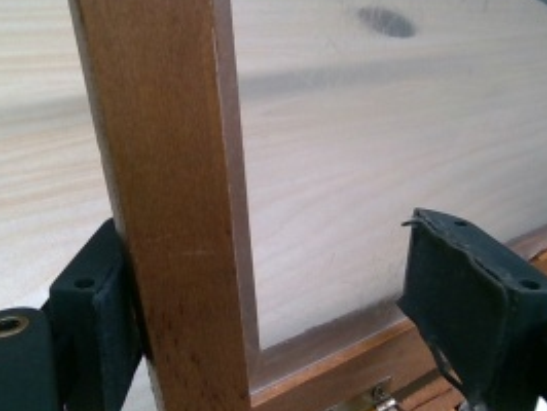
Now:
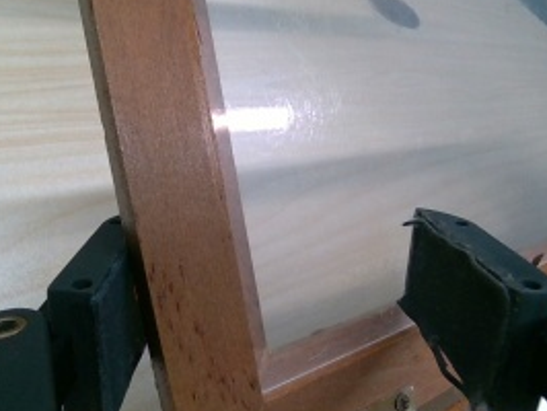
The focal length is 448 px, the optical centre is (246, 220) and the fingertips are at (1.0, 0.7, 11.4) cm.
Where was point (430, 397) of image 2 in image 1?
[407, 383]
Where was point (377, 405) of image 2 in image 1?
[355, 396]
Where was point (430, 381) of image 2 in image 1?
[410, 369]
